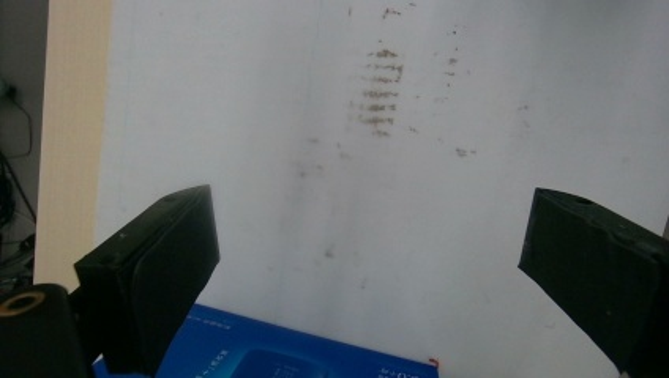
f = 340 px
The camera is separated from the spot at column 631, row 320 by 6.1 cm.
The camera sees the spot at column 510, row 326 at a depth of 28.8 cm.
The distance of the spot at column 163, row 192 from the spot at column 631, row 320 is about 35.1 cm.
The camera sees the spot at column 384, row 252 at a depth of 30.1 cm.
